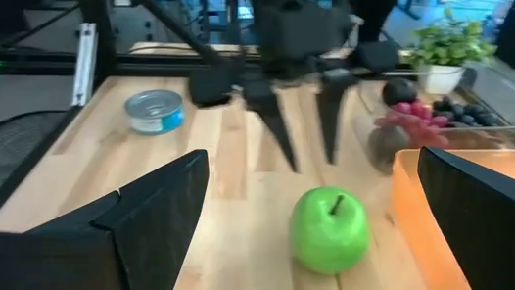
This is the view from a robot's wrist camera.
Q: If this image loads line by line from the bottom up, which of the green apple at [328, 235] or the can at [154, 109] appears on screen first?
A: the green apple
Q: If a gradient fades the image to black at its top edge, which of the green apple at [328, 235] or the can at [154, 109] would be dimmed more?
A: the can
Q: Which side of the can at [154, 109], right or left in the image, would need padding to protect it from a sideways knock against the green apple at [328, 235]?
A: right
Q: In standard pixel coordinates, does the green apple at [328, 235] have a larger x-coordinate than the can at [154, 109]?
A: yes
